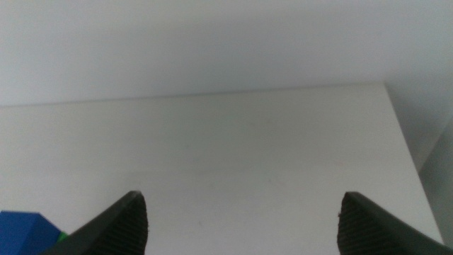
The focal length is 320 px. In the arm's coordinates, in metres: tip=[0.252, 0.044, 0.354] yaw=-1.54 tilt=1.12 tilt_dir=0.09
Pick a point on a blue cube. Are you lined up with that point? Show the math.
Blue cube: pixel (25, 230)
Where the gripper would land if it went straight down: below the image
Offset right in the image ~ -0.264 m
Offset up in the image ~ 0.107 m
Image right, in the arm's axes = (cos(yaw), sin(yaw)) = (cos(-1.54), sin(-1.54)) = (0.031, -1.000)
Image up, in the arm's axes = (-sin(yaw), cos(yaw)) = (1.000, 0.031)
Move = offset right * image right + offset up * image up = -0.264 * (0.031, -1.000) + 0.107 * (1.000, 0.031) = (0.099, 0.267) m
Target = tip + move = (0.252, 0.044) + (0.099, 0.267) = (0.351, 0.311) m
Distance to move = sqrt(0.099**2 + 0.267**2) = 0.285 m
Lined up (within 0.02 m)? 0.285 >= 0.02, so no
